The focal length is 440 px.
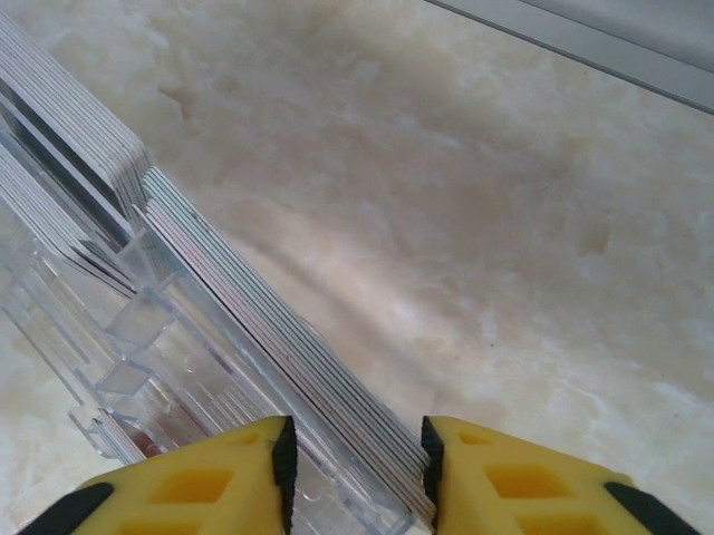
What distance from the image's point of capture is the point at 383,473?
3.26 inches

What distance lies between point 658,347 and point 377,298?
124 millimetres

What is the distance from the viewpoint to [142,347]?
208 mm

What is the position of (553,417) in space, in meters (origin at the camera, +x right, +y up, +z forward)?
(0.084, -0.062, 0.187)

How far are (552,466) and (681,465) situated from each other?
158mm

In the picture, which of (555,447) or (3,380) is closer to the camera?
(555,447)

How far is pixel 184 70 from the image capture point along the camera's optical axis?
244 millimetres

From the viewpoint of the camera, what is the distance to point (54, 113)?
10.2 centimetres

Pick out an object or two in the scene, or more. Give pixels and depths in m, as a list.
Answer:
- tray (106,334): 0.210 m

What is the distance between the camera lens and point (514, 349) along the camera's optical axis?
195 millimetres

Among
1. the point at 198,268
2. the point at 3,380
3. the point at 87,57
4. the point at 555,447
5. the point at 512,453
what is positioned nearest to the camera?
the point at 512,453

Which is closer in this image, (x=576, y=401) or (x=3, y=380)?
(x=576, y=401)

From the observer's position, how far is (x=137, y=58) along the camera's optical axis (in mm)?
249

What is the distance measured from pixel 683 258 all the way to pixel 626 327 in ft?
0.138

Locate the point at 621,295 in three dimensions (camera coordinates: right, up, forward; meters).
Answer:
(0.119, -0.011, 0.195)

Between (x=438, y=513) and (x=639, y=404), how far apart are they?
0.477 feet

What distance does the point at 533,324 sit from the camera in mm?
196

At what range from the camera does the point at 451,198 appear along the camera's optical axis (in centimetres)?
21.3
